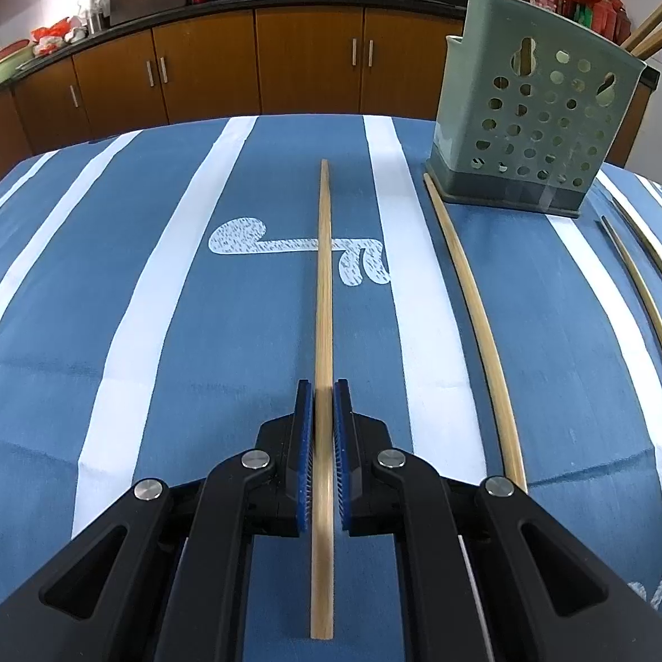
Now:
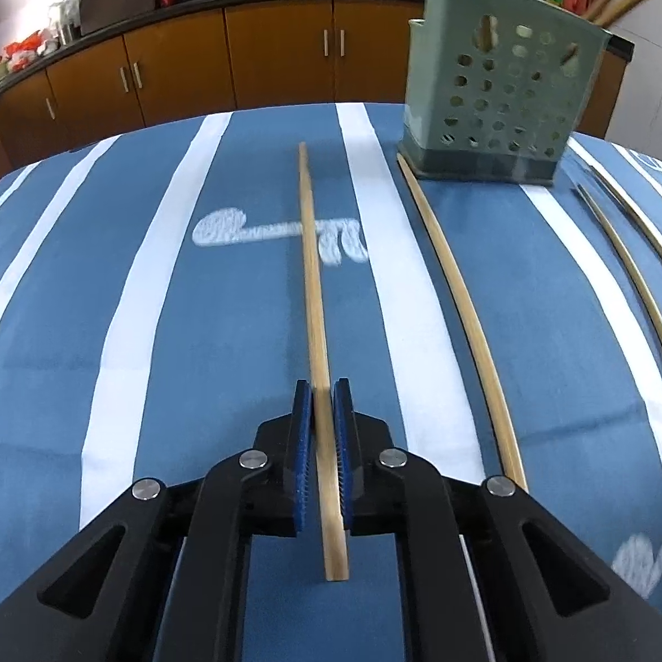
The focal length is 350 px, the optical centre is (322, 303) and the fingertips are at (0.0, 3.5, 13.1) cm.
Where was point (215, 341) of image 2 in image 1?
[224, 358]
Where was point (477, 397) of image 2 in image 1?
[489, 429]
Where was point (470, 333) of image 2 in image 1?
[488, 368]
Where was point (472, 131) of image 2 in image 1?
[503, 157]
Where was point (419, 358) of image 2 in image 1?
[435, 394]
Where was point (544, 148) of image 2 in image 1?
[572, 178]
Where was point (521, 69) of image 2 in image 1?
[556, 95]
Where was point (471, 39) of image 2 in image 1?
[509, 62]
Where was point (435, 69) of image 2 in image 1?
[471, 90]
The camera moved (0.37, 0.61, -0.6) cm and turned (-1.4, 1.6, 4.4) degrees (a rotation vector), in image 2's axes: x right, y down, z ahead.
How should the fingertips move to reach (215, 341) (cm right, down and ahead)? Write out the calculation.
In image 1: (224, 358)
Lens distortion: small
Without the rotation = (224, 358) rotated by (1.4, -1.6, -4.4) degrees = (218, 357)
Disparity in y = 357 − 341 = 16 px
Pixels from centre = 357 − 303 = 54 px
Depth = (focal length × move down − pixels from centre × move ahead) / disparity = (350 × 0.61 − 54 × (-0.6)) / 16 = (213.5 − (-32.4)) / 16 = 245.9 / 16 = 15.4 cm
Right of the camera ≈ -4.9 cm
Down from the camera ≈ 1.7 cm
From the fingertips = (right, down, depth) − fingertips = (-4.9, 1.7, 15.4) − (0.0, 3.5, 13.1) = (-4.9, -1.8, 2.3) cm
If I closed now, would that point be between the fingertips? no
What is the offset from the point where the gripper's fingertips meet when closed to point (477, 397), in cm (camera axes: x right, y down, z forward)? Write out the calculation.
In image 1: (489, 429)
Lens distortion: too large to triangulate
Depth ≈ 12.7 cm
Right of the camera ≈ 6.2 cm
Down from the camera ≈ 3.8 cm
From the fingertips = (right, down, depth) − fingertips = (6.2, 3.8, 12.7) − (0.0, 3.5, 13.1) = (6.2, 0.3, -0.4) cm
If I closed now, would that point be between the fingertips? no
